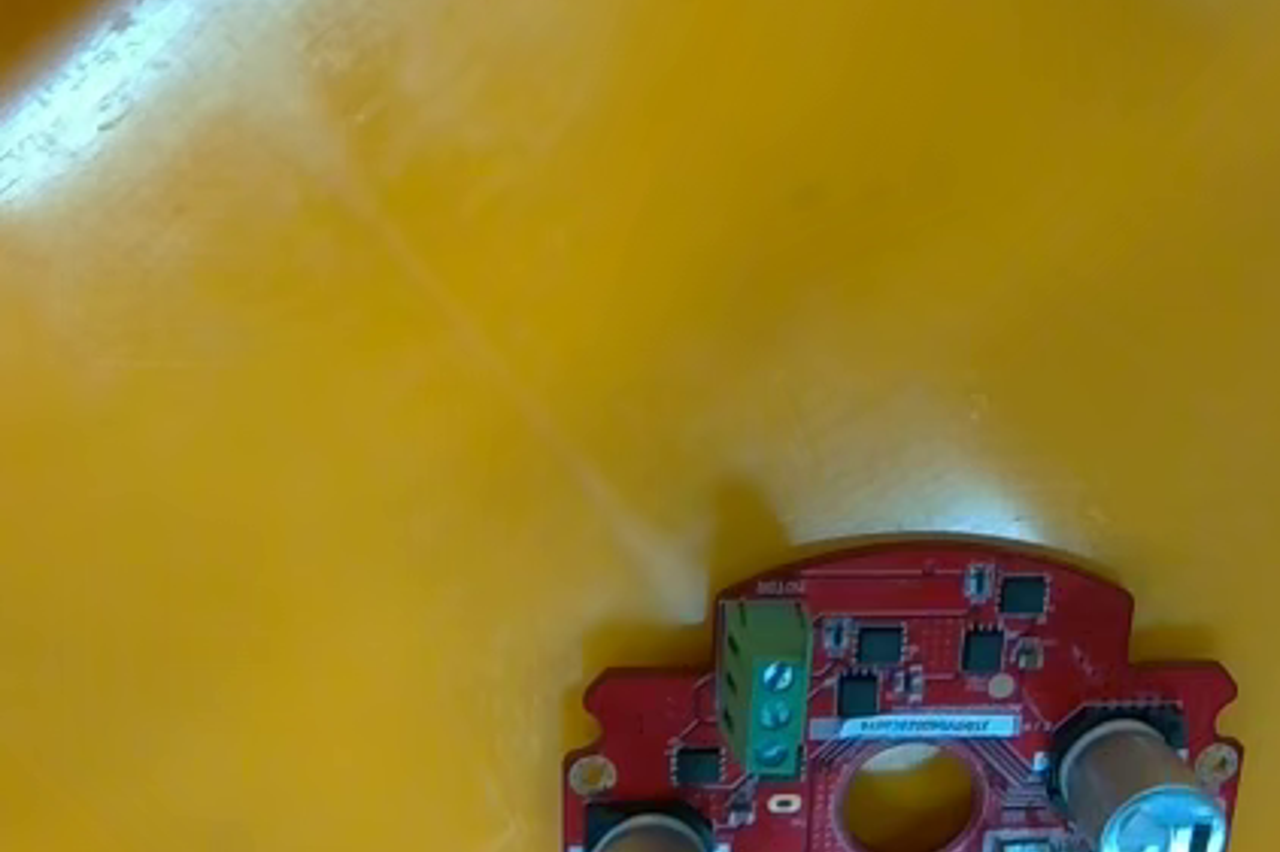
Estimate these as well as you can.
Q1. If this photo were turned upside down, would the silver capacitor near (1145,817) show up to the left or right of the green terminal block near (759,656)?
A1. left

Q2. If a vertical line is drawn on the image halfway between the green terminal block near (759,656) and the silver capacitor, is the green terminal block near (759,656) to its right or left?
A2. left

